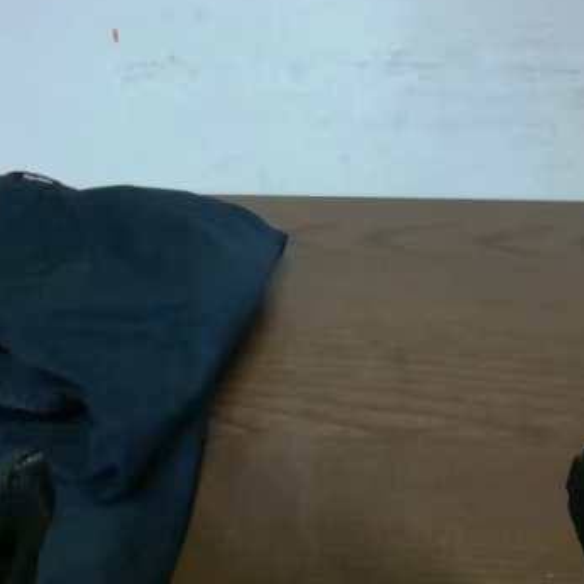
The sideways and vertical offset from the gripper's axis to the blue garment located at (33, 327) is 14.3 centimeters left and 7.2 centimeters down.
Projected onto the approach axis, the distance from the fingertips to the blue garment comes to 16.9 centimeters.
